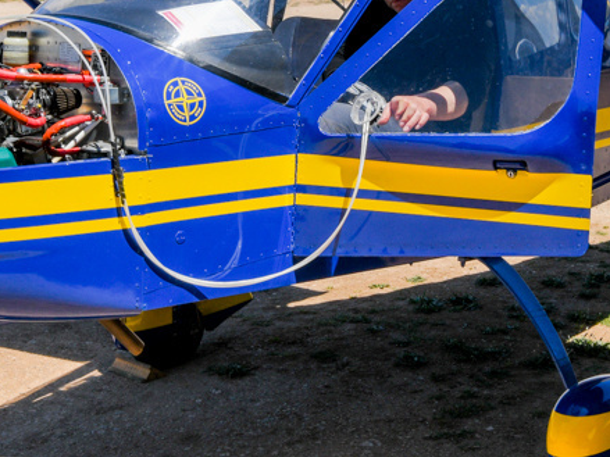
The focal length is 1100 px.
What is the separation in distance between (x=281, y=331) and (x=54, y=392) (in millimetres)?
1617

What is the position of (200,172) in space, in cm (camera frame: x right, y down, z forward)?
(-41, -22, 444)

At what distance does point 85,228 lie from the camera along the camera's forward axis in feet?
13.8

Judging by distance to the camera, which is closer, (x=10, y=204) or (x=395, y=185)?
(x=10, y=204)

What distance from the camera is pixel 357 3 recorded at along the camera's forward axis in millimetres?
4889

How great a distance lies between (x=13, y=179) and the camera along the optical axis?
405 centimetres

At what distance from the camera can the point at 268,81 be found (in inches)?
184

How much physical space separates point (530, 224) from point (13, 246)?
244 centimetres

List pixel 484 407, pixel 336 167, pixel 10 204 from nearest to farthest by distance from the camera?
pixel 10 204 → pixel 336 167 → pixel 484 407

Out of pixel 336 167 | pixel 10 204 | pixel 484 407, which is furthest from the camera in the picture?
pixel 484 407

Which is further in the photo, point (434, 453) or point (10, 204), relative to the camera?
point (434, 453)

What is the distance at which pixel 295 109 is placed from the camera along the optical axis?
4713 millimetres

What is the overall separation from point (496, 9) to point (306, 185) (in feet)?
4.05

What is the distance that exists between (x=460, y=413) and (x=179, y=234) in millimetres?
2362

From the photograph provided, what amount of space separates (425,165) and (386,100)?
1.17ft

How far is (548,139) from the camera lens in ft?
17.0

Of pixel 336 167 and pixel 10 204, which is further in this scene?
pixel 336 167

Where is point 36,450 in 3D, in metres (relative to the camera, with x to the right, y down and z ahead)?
(-1.40, 1.17, 5.86)

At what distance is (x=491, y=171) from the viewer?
201 inches

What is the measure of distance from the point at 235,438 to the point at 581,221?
2.15 meters

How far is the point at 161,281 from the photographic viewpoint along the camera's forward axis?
4.44m

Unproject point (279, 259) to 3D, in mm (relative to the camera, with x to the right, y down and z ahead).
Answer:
(-105, 133, 4788)

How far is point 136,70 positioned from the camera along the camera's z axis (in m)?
4.29
